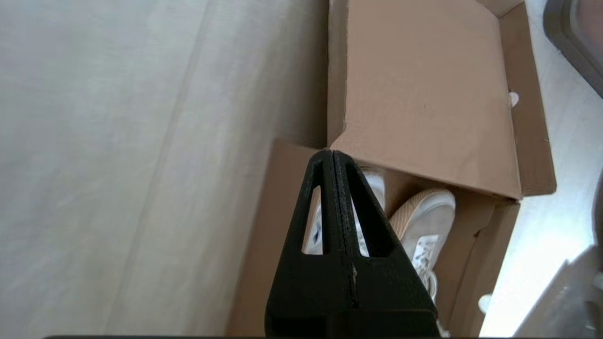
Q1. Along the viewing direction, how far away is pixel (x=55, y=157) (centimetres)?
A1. I'd say 29.6 centimetres.

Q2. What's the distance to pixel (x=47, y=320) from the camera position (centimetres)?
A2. Its depth is about 31.0 centimetres.

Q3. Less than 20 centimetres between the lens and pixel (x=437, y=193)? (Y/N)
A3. N

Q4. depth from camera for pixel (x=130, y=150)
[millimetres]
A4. 324 millimetres, roughly.

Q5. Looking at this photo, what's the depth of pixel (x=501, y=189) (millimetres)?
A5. Estimated at 401 millimetres.

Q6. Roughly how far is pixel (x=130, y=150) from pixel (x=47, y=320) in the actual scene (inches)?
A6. Approximately 7.4 inches.

